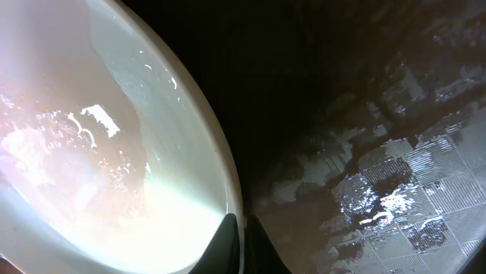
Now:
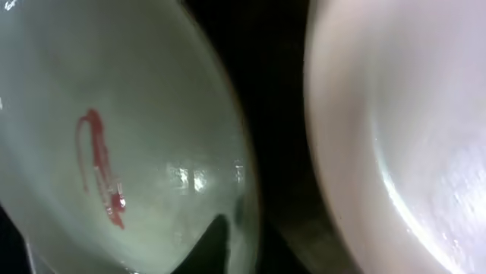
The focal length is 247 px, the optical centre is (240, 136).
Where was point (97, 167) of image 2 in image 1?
out of view
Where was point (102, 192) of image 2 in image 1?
out of view
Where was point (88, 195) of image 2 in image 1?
out of view
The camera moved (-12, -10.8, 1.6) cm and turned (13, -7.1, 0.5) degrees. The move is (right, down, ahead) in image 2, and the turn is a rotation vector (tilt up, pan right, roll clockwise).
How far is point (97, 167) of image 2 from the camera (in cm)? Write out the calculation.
Same point in image 1: out of view, so can't triangulate
Estimated depth ~ 12.3 cm
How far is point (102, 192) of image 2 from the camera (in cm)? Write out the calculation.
Same point in image 1: out of view, so can't triangulate
Estimated depth ~ 12.8 cm
